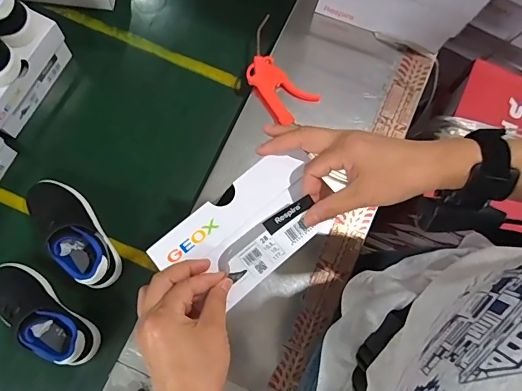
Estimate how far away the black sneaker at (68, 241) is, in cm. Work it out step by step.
Edges: (41, 180), (104, 289)
True size across the line of sight ~ 18.8 cm
Size in the image = sqrt((104 - 41)**2 + (289 - 180)**2) = 126 px
Focal length ~ 400 px
Distance = focal length * true size / size in the image = 400 * 18.8 / 126 = 59.7 cm
